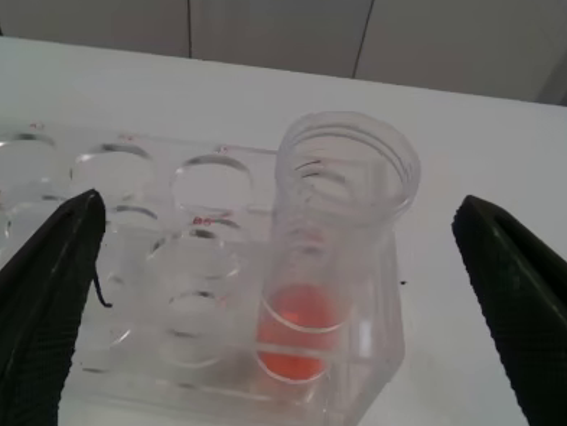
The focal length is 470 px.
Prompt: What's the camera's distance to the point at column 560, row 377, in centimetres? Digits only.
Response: 8.7

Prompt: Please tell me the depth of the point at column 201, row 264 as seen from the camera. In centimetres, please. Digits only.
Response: 15.7

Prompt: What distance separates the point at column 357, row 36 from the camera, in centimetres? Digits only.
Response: 106.8

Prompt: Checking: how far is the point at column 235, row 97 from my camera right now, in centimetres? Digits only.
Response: 31.6

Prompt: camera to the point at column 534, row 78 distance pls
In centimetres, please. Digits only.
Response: 80.9

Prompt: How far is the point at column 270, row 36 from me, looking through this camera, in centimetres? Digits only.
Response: 107.1

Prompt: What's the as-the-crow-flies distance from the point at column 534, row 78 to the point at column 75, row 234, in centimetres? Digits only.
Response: 87.2

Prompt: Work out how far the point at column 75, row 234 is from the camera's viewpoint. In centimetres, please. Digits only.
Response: 9.9

